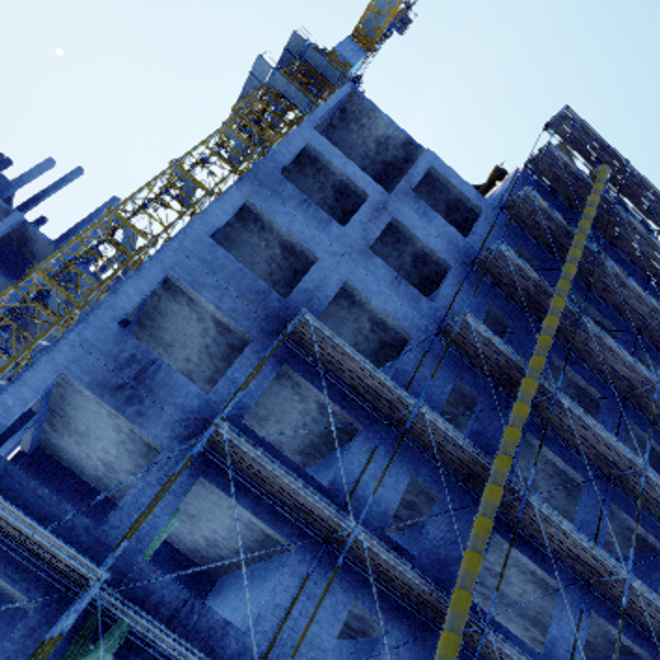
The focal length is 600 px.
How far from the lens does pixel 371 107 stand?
2440 centimetres

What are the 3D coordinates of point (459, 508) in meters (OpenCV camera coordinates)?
(3.76, 5.17, 17.10)

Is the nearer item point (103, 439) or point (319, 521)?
point (319, 521)

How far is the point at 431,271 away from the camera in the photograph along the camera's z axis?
916 inches

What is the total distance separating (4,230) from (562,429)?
122 feet

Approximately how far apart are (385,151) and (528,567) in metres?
17.0

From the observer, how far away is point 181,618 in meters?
12.7

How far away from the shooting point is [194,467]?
47.0ft

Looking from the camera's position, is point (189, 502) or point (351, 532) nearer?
point (351, 532)

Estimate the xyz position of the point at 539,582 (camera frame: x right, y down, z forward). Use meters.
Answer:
(6.84, 8.24, 19.14)

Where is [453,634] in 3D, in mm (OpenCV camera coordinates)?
(2617, 6420, 12386)

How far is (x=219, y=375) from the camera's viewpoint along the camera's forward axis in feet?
65.1

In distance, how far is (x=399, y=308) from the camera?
65.0 ft

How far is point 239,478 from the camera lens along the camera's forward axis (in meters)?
14.4

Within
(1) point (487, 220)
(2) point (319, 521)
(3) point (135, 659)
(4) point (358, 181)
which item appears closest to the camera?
(3) point (135, 659)

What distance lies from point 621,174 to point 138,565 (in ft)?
92.2

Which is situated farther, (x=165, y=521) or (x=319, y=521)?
(x=319, y=521)

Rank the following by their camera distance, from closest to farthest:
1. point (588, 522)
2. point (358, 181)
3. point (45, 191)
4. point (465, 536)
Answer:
1. point (465, 536)
2. point (588, 522)
3. point (358, 181)
4. point (45, 191)

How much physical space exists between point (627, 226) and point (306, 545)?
2024 cm

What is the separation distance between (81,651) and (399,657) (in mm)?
7399

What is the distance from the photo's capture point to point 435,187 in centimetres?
2544

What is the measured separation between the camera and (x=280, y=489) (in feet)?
46.5

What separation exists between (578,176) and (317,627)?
21.9 m
